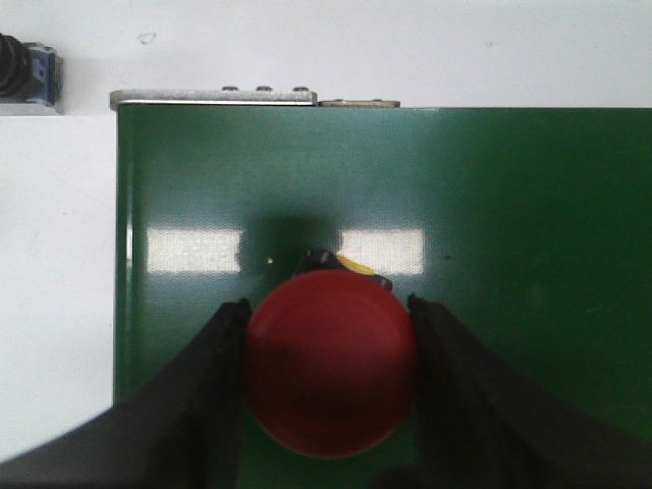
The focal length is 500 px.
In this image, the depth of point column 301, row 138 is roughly 8 inches.
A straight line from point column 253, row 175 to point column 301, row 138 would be 1 inch long.
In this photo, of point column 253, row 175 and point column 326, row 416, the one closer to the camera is point column 326, row 416.
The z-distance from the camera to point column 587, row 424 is 3 inches.
